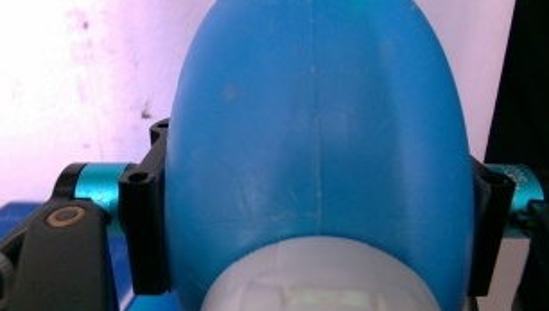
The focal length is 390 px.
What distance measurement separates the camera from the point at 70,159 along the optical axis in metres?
0.306

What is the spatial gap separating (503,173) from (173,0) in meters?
0.233

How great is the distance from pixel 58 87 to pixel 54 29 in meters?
0.042

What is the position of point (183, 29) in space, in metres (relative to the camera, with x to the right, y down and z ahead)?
(-0.063, -0.087, 0.264)

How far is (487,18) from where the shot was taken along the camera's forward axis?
0.256 m

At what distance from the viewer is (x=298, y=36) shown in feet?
0.254

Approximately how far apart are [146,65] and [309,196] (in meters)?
0.239

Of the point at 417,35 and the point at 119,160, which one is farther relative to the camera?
the point at 119,160

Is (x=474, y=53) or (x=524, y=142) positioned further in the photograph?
(x=524, y=142)

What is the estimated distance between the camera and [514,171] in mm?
91

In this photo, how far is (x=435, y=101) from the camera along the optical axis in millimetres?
76

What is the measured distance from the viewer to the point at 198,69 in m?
0.081

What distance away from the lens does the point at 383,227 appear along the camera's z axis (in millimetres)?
70

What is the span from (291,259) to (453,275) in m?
0.034

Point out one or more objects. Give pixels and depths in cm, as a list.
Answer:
- blue bottle (314,142): 7.2 cm

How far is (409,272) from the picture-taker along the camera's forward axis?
0.066 metres

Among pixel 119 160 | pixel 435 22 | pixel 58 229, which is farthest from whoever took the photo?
pixel 119 160

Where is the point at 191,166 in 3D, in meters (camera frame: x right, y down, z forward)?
(-0.016, 0.002, 0.075)
